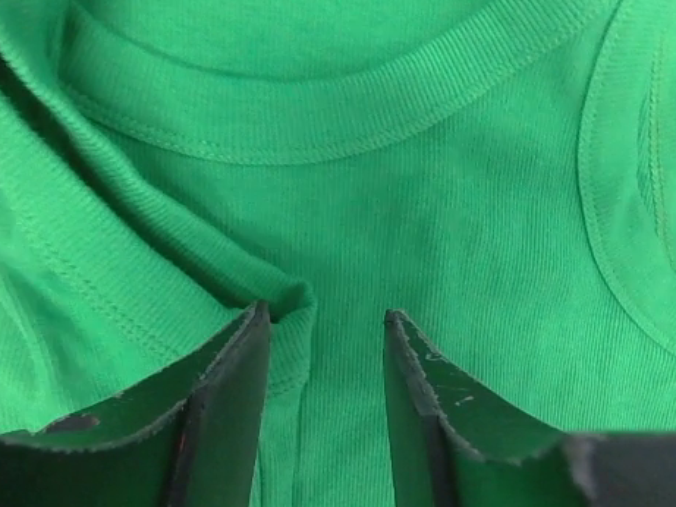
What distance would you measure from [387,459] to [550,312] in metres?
0.08

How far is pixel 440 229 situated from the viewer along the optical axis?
18.5 centimetres

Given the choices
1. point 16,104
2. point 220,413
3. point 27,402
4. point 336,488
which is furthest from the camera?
point 336,488

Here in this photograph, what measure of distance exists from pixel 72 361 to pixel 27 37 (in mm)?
86

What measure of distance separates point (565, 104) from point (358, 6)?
0.246ft

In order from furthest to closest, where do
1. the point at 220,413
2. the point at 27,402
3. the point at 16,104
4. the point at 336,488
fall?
the point at 336,488 > the point at 27,402 > the point at 16,104 > the point at 220,413

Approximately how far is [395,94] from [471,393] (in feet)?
0.35

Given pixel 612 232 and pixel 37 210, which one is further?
pixel 612 232

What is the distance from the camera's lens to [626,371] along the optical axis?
21.8cm

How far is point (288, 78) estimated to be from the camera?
164mm

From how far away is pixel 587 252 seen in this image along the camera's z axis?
0.20 metres

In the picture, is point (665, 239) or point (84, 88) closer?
point (84, 88)

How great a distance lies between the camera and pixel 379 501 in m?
0.20

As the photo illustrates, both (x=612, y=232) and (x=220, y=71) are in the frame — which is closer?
(x=220, y=71)

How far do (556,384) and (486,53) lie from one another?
0.401ft

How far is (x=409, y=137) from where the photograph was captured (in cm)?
17.8

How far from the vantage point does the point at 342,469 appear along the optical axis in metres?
0.20

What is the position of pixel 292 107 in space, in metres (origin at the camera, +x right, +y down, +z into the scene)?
(-0.013, -0.042, 0.166)

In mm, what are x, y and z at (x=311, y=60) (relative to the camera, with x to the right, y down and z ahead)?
(-8, -55, 165)

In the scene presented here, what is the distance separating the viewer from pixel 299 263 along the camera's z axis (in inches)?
7.02

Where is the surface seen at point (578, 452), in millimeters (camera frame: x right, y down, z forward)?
(14, 11, 32)

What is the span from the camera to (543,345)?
207mm

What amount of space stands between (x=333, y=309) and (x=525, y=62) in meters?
0.10
